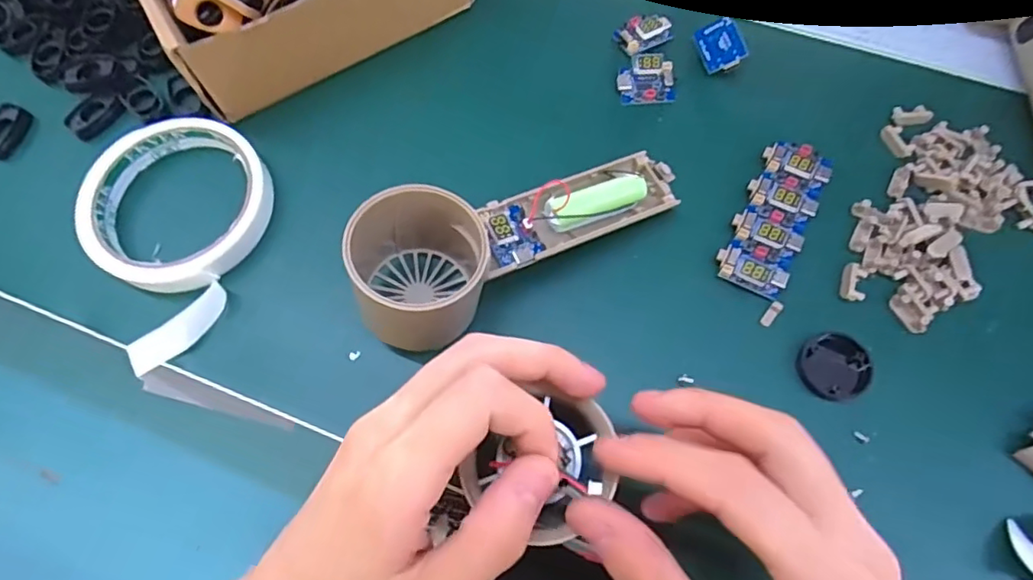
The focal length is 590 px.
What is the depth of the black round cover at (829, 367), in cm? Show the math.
Opposite edges: (795, 367), (873, 367)
Physical size ≈ 3.5 cm
Apparent size = 873 - 795 = 78 px
Depth = focal length * physical size / apparent size = 590 * 3.5 / 78 = 26.5 cm
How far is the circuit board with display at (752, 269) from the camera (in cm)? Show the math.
Opposite edges: (718, 251), (788, 281)
Physical size ≈ 3.6 cm
Apparent size = sqrt((788 - 718)^2 + (281 - 251)^2) = 76 px
Depth = focal length * physical size / apparent size = 590 * 3.6 / 76 = 27.9 cm
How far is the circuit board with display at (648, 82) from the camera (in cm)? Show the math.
Opposite edges: (615, 80), (674, 79)
Physical size ≈ 3.2 cm
Apparent size = sqrt((674 - 615)^2 + (80 - 79)^2) = 59 px
Depth = focal length * physical size / apparent size = 590 * 3.2 / 59 = 32.0 cm
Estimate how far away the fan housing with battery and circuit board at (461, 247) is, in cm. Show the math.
Opposite edges: (366, 327), (647, 154)
Physical size ≈ 15.1 cm
Apparent size = sqrt((647 - 366)^2 + (327 - 154)^2) = 330 px
Depth = focal length * physical size / apparent size = 590 * 15.1 / 330 = 27.0 cm
